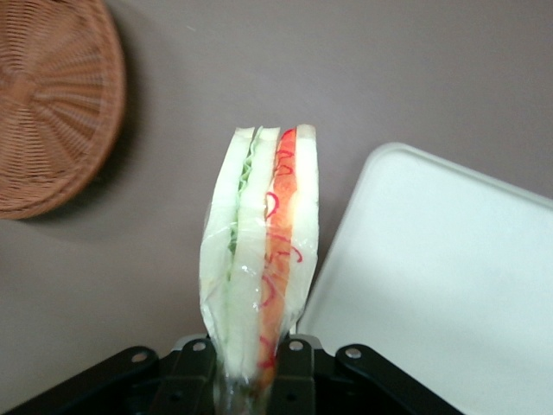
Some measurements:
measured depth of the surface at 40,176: 403 millimeters
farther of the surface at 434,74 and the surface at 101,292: The surface at 101,292
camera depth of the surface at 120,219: 412 millimeters
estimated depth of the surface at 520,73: 351 millimeters
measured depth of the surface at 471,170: 364 millimeters
